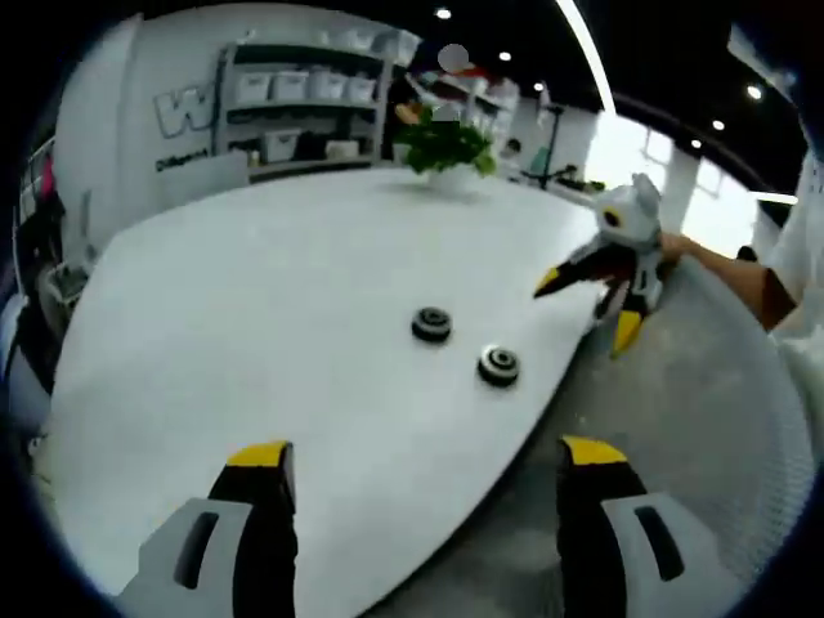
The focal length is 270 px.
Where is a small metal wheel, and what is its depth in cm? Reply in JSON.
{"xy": [498, 366], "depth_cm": 23.7}
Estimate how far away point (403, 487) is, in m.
0.161
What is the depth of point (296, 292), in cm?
30.3
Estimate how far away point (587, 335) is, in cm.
30.3
